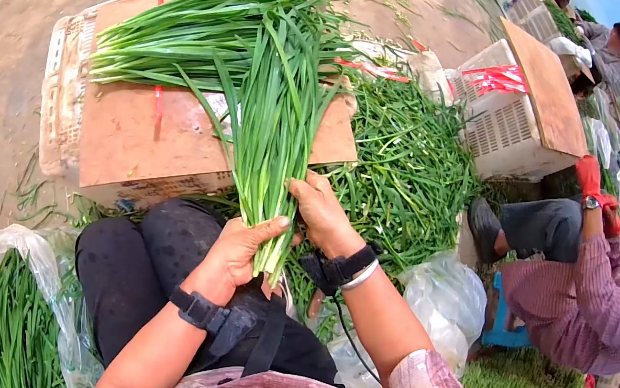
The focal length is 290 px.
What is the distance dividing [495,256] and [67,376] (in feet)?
4.270

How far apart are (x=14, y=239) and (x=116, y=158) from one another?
1.067 ft

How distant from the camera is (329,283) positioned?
38.6cm

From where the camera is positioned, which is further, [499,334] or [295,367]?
[499,334]

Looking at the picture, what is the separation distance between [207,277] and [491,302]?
44.70 inches

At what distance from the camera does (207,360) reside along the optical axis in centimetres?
30.7

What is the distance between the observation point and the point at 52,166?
0.337 metres

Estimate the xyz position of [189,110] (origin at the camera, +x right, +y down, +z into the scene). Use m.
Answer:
(-0.183, -0.132, 0.414)

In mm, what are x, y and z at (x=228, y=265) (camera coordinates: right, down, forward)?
(-93, 83, 326)

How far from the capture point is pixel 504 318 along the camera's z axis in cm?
92.5

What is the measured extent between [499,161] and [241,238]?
945 millimetres

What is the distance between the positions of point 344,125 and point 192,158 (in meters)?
0.247

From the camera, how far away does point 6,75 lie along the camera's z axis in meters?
0.575

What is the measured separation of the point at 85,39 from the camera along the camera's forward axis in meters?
0.387

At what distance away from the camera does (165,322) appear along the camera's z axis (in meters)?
0.272

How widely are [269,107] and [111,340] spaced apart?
0.398 meters

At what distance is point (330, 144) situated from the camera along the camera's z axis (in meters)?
0.462

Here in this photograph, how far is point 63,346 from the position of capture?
12.43 inches

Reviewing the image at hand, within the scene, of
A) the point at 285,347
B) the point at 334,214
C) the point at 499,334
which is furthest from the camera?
the point at 499,334

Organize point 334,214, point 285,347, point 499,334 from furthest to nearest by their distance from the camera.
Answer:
1. point 499,334
2. point 285,347
3. point 334,214

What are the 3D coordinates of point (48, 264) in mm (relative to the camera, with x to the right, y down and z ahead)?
(-475, 132, 370)
